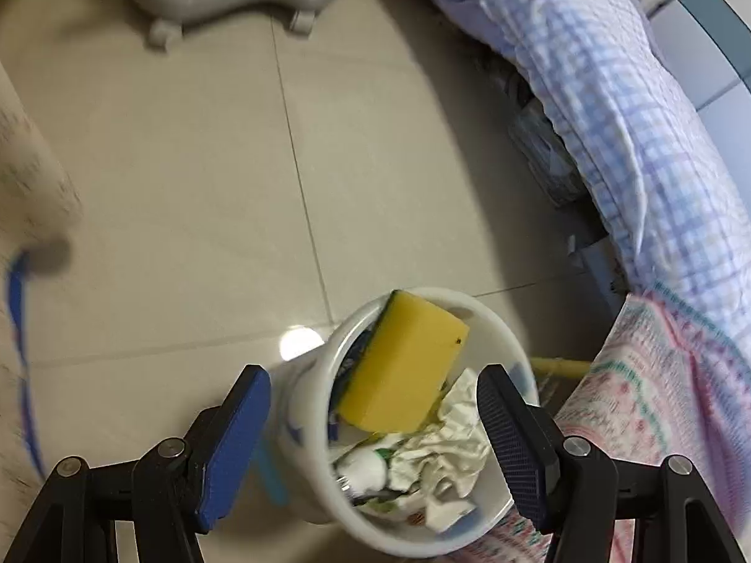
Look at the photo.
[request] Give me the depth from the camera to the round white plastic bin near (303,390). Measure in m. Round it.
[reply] 0.21 m
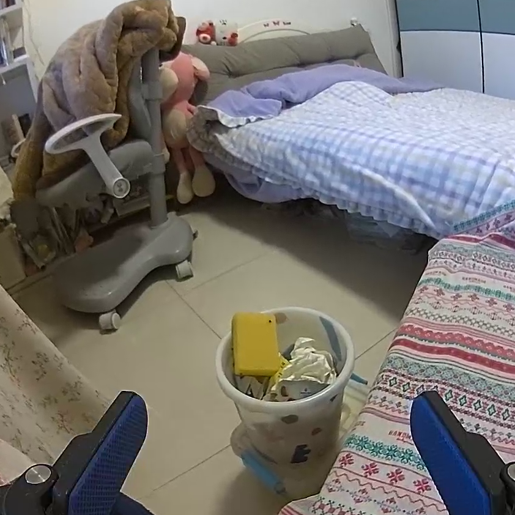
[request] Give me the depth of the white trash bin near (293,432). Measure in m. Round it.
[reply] 0.48 m
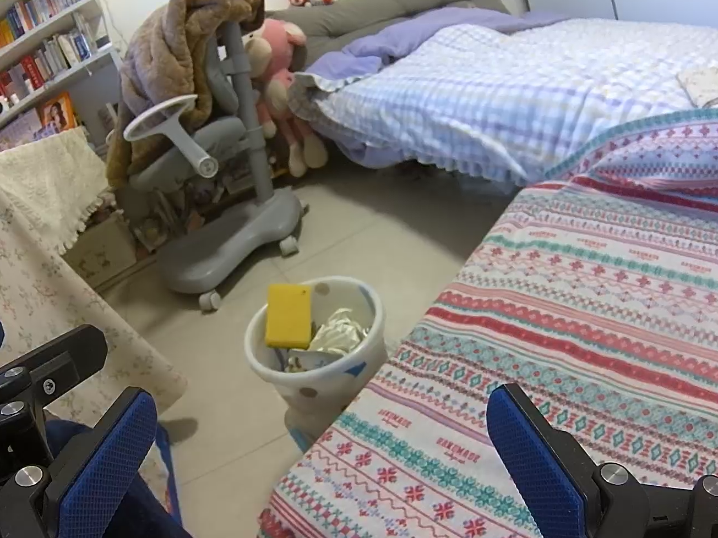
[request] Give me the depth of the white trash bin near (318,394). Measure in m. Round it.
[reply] 0.45 m
